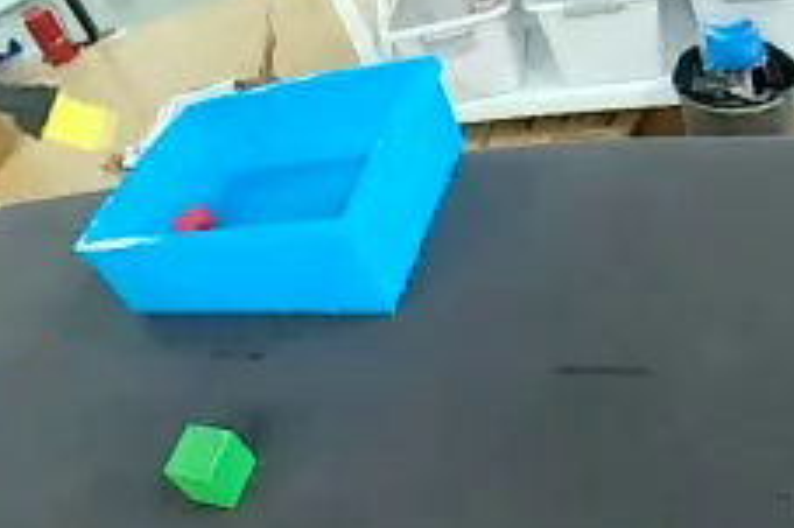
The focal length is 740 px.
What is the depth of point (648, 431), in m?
0.307
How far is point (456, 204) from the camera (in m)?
0.462
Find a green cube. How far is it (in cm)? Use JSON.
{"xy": [215, 466], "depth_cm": 35.2}
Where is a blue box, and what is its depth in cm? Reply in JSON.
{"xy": [267, 204], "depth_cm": 54.4}
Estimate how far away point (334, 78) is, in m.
0.492
